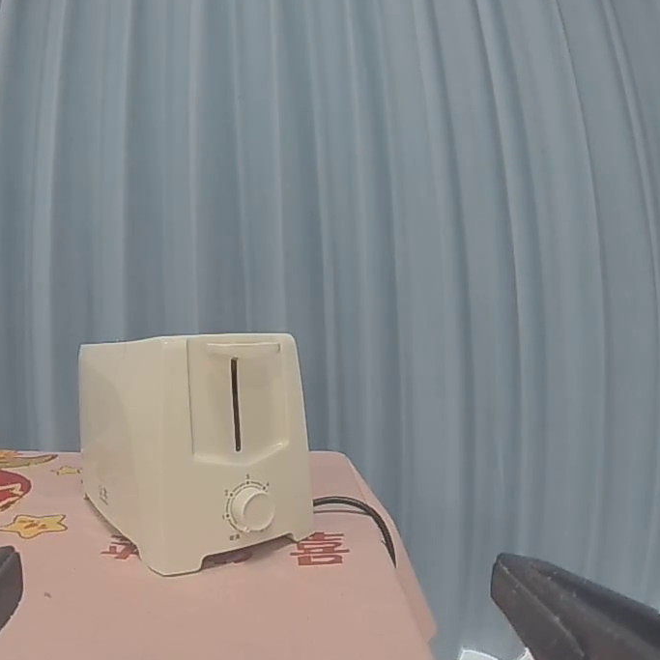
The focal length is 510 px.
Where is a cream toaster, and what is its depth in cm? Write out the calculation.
Pixel: (193, 423)
Edge pixels: (185, 335), (203, 563)
Size in the image = √((203 − 185)² + (563 − 335)²) = 229 px
Actual size ≈ 15.4 cm
Depth = focal length × actual size ÷ size in the image = 510 × 15.4 ÷ 229 = 34.3 cm
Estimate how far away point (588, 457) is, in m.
1.113
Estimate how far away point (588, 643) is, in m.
0.068
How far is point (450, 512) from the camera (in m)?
1.139
